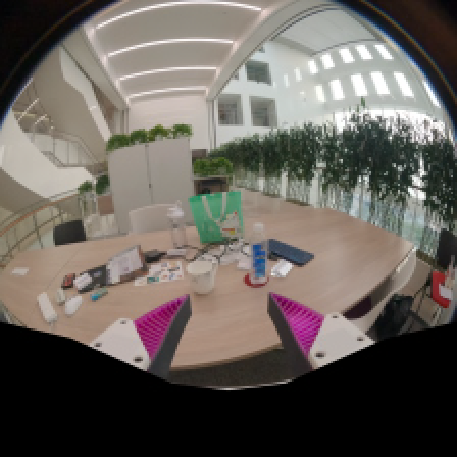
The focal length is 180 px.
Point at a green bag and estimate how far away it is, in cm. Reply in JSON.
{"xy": [217, 217], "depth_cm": 92.6}
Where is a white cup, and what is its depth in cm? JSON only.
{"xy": [202, 276], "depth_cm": 53.5}
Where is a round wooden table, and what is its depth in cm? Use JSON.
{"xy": [327, 262], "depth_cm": 69.0}
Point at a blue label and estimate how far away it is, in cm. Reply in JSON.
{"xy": [258, 262], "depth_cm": 56.4}
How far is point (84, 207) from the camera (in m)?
2.72
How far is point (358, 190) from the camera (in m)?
2.06
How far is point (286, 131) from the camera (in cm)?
301.6
